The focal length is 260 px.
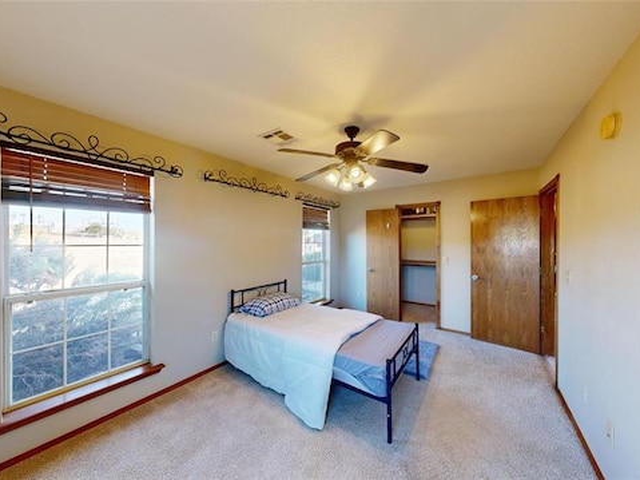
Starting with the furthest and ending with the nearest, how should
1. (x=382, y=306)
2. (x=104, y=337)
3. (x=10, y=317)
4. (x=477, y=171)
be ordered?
(x=382, y=306), (x=477, y=171), (x=104, y=337), (x=10, y=317)

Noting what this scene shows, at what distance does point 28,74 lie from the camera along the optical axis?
1.64m

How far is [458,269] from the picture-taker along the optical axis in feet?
12.4

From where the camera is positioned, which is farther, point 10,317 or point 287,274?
point 287,274

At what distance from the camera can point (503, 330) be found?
3305 millimetres

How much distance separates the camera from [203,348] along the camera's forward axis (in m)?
2.86

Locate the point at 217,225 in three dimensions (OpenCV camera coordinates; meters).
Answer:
(-1.11, -0.16, 2.98)

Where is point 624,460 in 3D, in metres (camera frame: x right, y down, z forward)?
(1.51, 1.09, 1.21)

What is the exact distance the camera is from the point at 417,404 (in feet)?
7.26

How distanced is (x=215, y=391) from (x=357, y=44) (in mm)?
2938

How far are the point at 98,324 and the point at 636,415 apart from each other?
3484 mm

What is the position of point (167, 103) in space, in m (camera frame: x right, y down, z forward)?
(-1.05, -0.95, 1.92)

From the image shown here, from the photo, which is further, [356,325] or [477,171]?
[477,171]

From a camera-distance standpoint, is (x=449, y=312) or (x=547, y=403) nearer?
(x=547, y=403)

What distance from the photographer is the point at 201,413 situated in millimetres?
2236

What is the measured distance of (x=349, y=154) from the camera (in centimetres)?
202

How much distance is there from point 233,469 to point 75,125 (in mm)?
2640

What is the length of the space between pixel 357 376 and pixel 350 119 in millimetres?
1958

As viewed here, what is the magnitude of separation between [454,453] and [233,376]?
2116 millimetres

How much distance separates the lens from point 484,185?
11.8ft

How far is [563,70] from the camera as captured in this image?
1394mm

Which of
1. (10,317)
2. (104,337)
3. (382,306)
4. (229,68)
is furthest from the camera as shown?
(382,306)

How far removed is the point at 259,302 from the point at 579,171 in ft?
10.2
